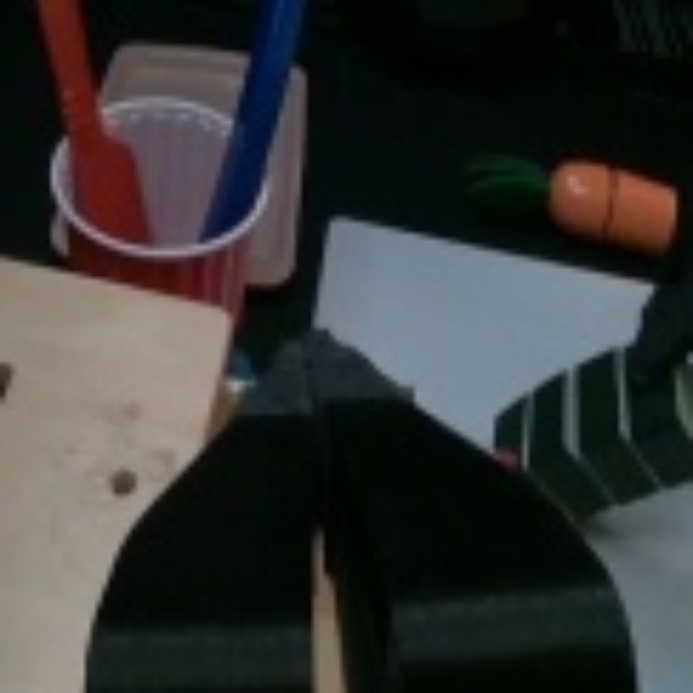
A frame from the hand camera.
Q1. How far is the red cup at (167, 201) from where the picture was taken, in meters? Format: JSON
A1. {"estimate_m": 0.397}

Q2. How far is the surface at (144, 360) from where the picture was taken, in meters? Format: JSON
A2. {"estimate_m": 0.276}

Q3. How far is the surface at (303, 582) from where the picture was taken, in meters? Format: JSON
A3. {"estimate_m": 0.085}

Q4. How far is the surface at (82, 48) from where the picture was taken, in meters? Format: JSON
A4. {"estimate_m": 0.350}

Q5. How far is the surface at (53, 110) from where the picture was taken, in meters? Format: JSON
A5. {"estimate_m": 0.575}

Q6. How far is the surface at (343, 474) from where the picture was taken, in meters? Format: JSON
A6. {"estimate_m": 0.108}

